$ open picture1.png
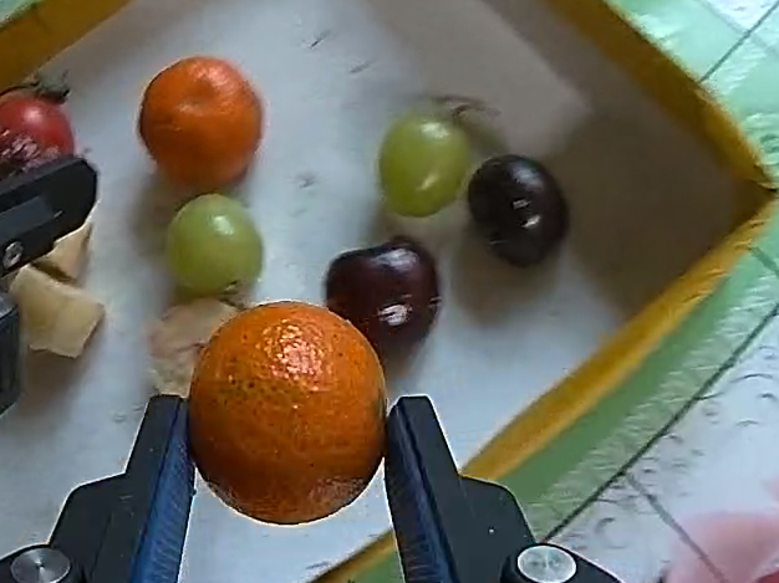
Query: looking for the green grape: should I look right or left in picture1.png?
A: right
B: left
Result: B
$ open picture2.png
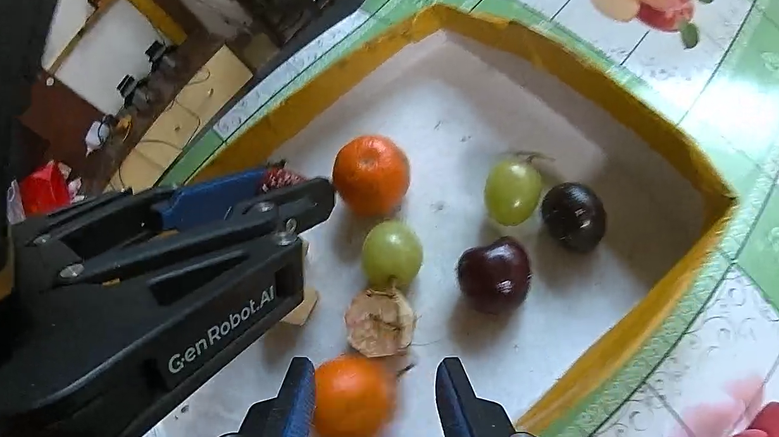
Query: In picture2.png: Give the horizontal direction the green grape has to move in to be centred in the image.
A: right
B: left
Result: B
